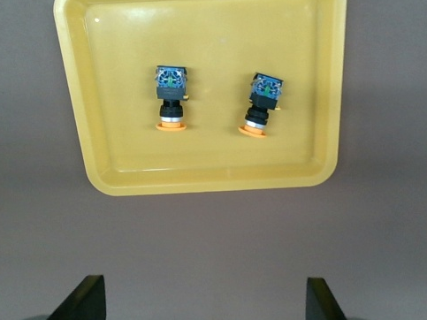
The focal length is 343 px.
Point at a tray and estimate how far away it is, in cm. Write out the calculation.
Pixel: (213, 53)
Opposite edges: (69, 89), (342, 74)
Size in the image = √((342 − 69)² + (89 − 74)²) = 273 px
True size ≈ 33.7 cm
Distance from the camera = focal length × true size / size in the image = 343 × 33.7 / 273 = 42.3 cm
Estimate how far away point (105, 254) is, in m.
0.53
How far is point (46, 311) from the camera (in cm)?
55.9
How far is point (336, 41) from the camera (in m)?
0.41
